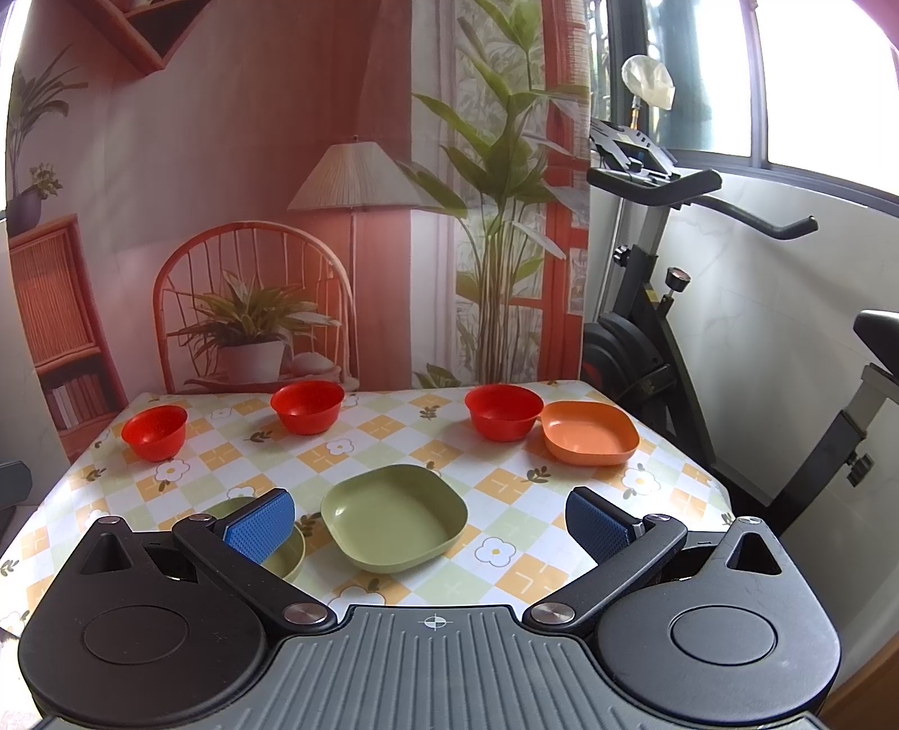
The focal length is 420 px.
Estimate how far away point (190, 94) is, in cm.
51.9
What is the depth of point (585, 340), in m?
1.060
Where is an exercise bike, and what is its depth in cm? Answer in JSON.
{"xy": [632, 353], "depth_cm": 89.8}
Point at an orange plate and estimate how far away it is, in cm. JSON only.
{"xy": [582, 432], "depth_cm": 63.7}
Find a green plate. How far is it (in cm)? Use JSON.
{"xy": [394, 518], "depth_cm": 47.1}
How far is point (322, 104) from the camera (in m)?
0.605
